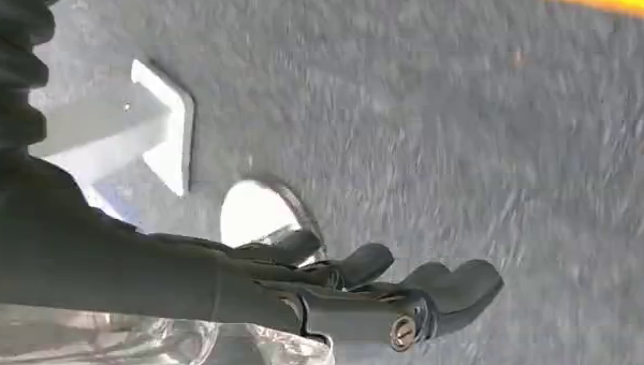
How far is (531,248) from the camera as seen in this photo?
0.635 m

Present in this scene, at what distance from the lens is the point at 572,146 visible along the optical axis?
21.82 inches

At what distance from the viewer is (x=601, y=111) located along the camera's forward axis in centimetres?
51.9

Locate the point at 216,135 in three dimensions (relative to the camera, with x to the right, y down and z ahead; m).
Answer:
(-0.228, -0.103, 1.024)

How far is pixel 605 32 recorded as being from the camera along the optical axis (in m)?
0.489

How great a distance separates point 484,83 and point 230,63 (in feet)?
1.705

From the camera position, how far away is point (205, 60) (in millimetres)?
965

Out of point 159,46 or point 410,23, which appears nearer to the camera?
point 410,23

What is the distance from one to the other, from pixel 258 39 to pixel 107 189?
34.43 inches

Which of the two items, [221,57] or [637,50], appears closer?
[637,50]

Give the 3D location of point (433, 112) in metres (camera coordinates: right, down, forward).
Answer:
(0.163, -0.103, 0.666)

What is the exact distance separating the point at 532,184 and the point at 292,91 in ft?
1.437

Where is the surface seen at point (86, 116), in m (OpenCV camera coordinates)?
(-0.507, -0.144, 1.030)

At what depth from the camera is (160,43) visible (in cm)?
104.5

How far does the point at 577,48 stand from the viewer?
1.684 ft

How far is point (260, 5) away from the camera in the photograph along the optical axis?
2.678 ft

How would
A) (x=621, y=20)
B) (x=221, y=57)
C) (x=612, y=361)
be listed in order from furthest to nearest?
(x=221, y=57) > (x=612, y=361) > (x=621, y=20)

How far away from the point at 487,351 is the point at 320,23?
0.597 m

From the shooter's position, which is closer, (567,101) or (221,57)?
(567,101)

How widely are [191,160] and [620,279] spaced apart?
0.896 metres

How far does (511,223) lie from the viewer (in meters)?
0.644

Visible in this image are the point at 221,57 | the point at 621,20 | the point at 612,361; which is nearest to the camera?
the point at 621,20

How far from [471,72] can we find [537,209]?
0.206 m
